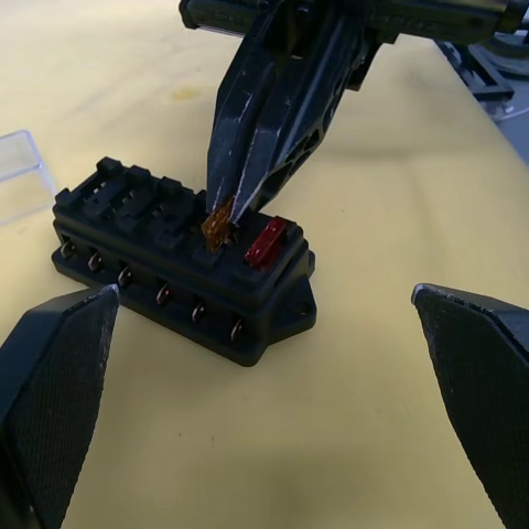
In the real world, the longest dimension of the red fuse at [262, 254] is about 17 millimeters.
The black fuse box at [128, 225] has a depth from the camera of 148 millimeters.
